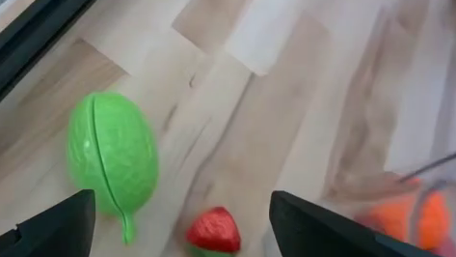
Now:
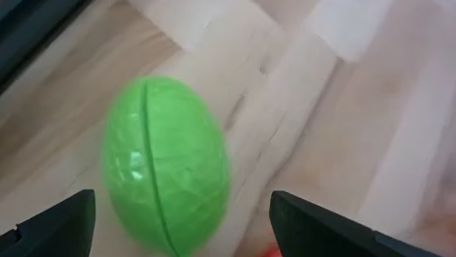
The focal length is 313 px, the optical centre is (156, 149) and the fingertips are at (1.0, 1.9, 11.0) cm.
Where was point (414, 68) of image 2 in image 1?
[313, 77]
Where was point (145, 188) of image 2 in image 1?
[94, 164]
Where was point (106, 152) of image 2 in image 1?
[69, 143]
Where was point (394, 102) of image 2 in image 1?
[300, 103]
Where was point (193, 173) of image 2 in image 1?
[127, 152]
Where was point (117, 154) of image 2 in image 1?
[74, 143]
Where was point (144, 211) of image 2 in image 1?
[94, 179]
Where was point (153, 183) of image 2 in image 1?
[99, 160]
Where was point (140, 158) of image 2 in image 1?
[89, 144]
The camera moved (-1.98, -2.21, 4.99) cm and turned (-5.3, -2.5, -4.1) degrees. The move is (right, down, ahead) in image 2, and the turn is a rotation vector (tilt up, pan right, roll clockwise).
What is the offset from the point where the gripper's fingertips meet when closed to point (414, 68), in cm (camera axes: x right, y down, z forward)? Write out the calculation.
Same point in image 1: (313, 77)
Lens distortion: small
Without the rotation = (313, 77) rotated by (5.3, 2.5, 4.1) degrees = (341, 56)
Parallax in x = 341 - 414 = -73 px
Pixels from centre = 341 - 156 = 185 px
Depth = (focal length * move right - pixels from centre * move ahead) / parallax = (313 * (-1.98) - 185 * 4.99) / (-73) = (-619.74 - 923.15) / (-73) = -1542.89 / (-73) = 21.1 cm
Right of the camera ≈ 17.6 cm
Down from the camera ≈ -5.5 cm
From the fingertips = (right, down, depth) - fingertips = (17.6, -5.5, 21.1) - (1.0, 1.9, 11.0) = (16.6, -7.4, 10.1) cm
Between the fingers? no
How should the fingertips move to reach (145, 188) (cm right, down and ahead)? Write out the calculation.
Same point in image 1: (94, 164)
Lens distortion: small
Without the rotation = (94, 164) rotated by (5.3, 2.5, 4.1) degrees = (108, 131)
Parallax in y = 131 - 188 = -57 px
Pixels from centre = 131 - 149 = -18 px
Depth = (focal length * move down - pixels from centre * move ahead) / parallax = (313 * (-2.21) - (-18) * 4.99) / (-57) = (-691.73 - (-89.82)) / (-57) = -601.91 / (-57) = 10.6 cm
Right of the camera = (x - centre x) * depth / focal length = (145 - 156) * 10.6 / 313 = -0.4 cm
Down from the camera = (y - centre y) * depth / focal length = (188 - 149) * 10.6 / 313 = 1.3 cm
From the fingertips = (right, down, depth) - fingertips = (-0.4, 1.3, 10.6) - (1.0, 1.9, 11.0) = (-1.4, -0.6, -0.4) cm
Between the fingers? yes
